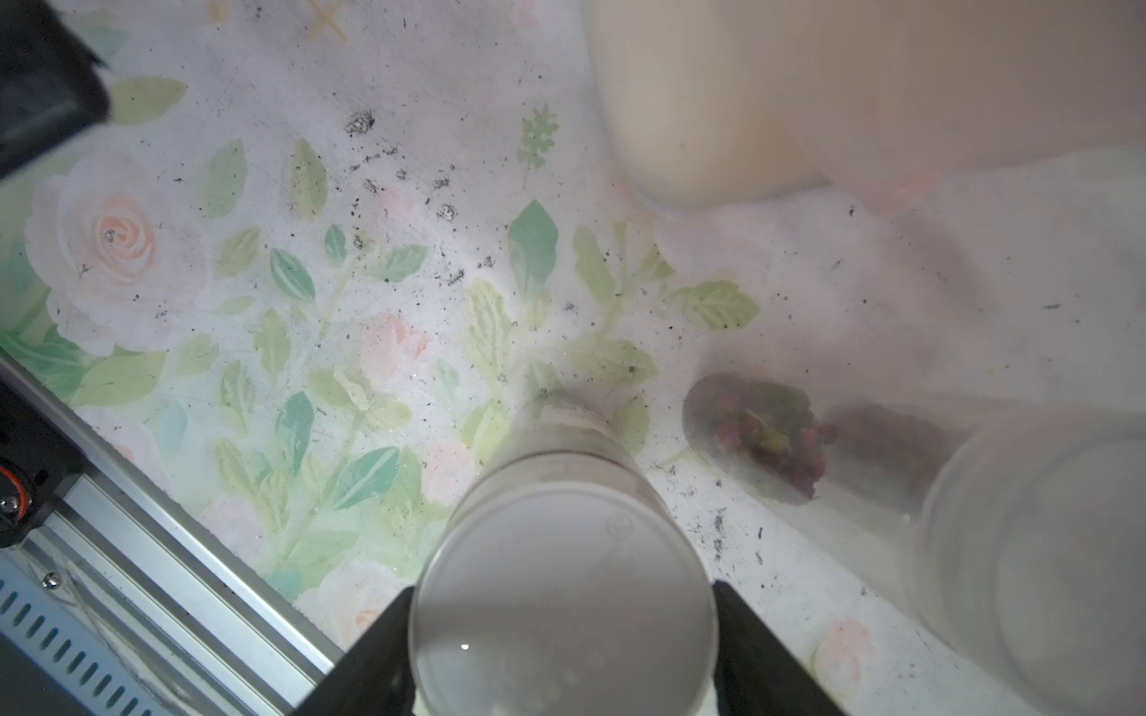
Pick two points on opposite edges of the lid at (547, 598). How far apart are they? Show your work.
Actual size ≈ 6.2 cm
Endpoints: (415, 598), (712, 598)
Size in pixels = 712 - 415 = 297 px
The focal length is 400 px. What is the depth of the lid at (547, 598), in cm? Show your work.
Depth = focal length · actual size / size in pixels = 400 · 6.2 / 297 = 8.4 cm
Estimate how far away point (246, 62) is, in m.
0.23
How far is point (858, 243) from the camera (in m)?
0.24
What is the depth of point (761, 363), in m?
0.24
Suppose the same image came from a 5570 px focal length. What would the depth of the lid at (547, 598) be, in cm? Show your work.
Depth = focal length · actual size / size in pixels = 5570 · 6.2 / 297 = 116.3 cm
